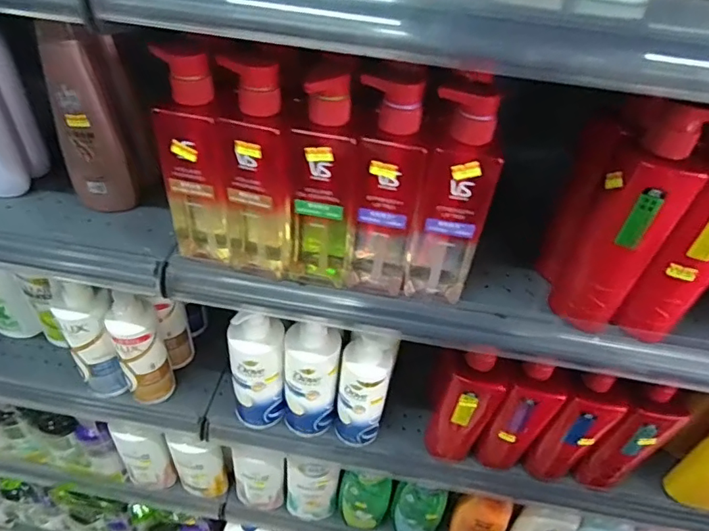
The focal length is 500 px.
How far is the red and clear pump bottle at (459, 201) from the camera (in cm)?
46.7
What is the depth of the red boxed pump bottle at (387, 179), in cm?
47.5
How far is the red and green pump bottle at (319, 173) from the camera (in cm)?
48.2
